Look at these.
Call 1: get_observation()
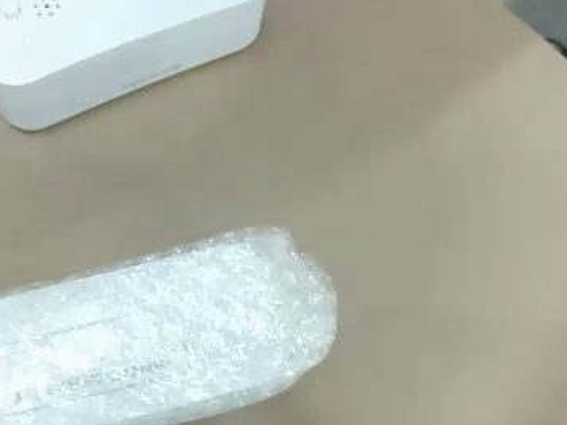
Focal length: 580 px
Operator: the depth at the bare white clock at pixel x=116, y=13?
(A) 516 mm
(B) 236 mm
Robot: B
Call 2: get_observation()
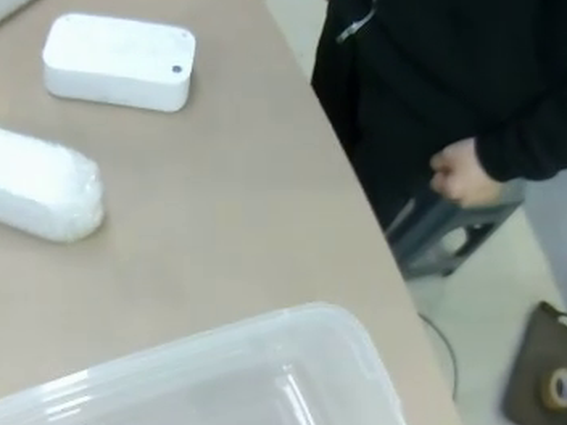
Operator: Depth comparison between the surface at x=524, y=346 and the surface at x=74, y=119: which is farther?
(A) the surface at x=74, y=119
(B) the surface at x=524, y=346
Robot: B
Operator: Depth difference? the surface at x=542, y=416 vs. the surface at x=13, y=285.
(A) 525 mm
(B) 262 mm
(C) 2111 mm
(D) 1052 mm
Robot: D
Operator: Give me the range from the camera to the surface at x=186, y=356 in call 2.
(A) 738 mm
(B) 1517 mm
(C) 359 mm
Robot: C
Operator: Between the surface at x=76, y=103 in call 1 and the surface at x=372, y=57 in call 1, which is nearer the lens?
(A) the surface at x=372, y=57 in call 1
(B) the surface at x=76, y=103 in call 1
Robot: B
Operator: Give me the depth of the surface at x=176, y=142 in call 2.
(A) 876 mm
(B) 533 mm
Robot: B
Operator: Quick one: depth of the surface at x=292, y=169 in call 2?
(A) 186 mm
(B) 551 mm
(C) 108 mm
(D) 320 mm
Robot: B
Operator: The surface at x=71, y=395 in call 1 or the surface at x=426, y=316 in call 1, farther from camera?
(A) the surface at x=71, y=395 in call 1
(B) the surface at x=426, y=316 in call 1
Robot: B
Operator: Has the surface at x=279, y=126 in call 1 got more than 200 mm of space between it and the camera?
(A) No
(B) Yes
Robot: B
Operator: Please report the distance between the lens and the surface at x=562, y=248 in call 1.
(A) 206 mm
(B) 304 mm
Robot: B
